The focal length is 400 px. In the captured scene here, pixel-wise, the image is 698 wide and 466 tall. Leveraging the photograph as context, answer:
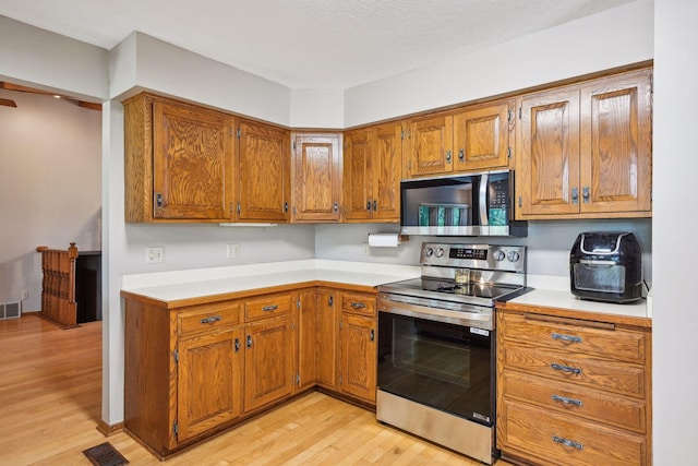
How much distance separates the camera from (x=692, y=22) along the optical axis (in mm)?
1603

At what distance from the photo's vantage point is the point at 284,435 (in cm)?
246

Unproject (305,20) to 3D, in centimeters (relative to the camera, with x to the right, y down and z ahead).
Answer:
(-24, -117, 220)

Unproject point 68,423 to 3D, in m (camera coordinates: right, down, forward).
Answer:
(-1.82, 1.23, 2.59)

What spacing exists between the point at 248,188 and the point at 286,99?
819 mm

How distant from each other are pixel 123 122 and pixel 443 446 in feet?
9.26

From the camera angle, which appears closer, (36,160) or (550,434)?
(550,434)

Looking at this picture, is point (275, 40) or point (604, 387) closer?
point (604, 387)

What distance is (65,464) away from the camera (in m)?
2.16

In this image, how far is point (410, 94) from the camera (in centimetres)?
285

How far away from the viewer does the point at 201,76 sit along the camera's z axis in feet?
8.63

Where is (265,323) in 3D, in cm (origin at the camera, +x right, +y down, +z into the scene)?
(-56, 61, 269)

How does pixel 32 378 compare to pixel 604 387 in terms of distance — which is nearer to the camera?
pixel 604 387

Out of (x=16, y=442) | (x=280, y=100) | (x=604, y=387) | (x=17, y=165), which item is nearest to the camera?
(x=604, y=387)

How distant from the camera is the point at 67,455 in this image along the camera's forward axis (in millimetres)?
2236

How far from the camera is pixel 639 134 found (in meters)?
2.03

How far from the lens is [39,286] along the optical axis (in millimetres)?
5734

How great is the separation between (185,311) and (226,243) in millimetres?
998

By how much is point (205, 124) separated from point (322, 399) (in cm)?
212

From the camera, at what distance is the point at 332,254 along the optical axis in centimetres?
379

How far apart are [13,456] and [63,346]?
2299 mm

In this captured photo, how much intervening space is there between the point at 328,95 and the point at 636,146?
2.15m

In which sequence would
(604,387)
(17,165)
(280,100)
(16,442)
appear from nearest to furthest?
(604,387) < (16,442) < (280,100) < (17,165)
